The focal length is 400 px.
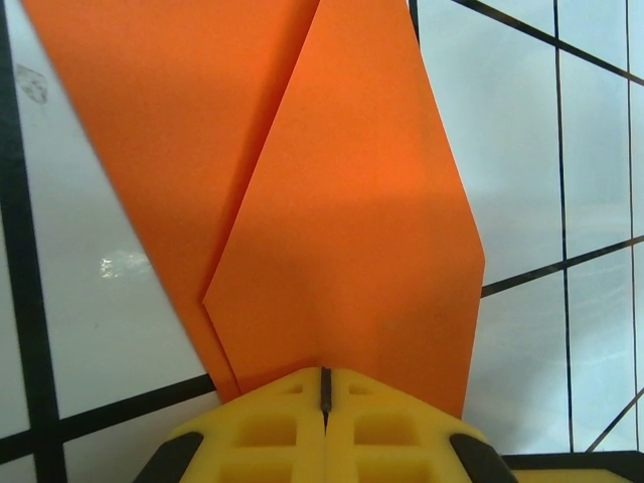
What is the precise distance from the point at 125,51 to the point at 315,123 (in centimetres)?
4.2

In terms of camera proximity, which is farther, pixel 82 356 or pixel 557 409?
pixel 557 409

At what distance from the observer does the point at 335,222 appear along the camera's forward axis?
0.099 meters

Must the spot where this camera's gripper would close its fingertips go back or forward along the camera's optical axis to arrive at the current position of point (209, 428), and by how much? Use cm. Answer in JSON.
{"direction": "back", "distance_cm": 2.8}

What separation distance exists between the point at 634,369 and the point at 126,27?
0.315 metres

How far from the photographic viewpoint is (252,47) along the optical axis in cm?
8.5

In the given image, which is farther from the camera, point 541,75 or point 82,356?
point 541,75

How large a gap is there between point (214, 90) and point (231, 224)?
0.090 feet

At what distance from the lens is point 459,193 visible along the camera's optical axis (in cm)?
13.1

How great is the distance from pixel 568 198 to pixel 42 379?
207 mm

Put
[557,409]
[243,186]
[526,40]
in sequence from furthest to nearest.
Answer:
[557,409] → [526,40] → [243,186]

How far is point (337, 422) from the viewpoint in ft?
0.221

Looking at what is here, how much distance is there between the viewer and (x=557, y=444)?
0.181 m

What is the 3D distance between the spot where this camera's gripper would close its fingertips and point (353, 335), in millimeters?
15

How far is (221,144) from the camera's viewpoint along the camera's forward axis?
81 millimetres

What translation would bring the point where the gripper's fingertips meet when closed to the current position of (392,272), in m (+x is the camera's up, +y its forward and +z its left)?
(0.026, 0.018, -0.019)

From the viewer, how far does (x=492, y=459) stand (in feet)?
0.189

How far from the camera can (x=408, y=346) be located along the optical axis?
115 millimetres

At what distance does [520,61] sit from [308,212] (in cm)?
12.2

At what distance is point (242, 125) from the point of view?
84 millimetres

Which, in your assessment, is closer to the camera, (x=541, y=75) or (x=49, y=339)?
(x=49, y=339)

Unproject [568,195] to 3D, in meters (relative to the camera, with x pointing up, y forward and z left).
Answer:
(0.023, 0.185, -0.116)

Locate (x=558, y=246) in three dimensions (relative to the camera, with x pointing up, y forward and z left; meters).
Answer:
(-0.001, 0.180, -0.109)

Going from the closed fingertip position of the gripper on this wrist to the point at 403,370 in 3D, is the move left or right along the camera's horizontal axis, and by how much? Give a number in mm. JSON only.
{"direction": "right", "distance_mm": 22}

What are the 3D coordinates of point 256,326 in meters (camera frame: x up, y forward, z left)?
(-0.018, 0.086, 0.014)

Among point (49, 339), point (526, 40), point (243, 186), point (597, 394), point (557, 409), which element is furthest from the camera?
point (597, 394)

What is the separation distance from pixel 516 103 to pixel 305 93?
10.3cm
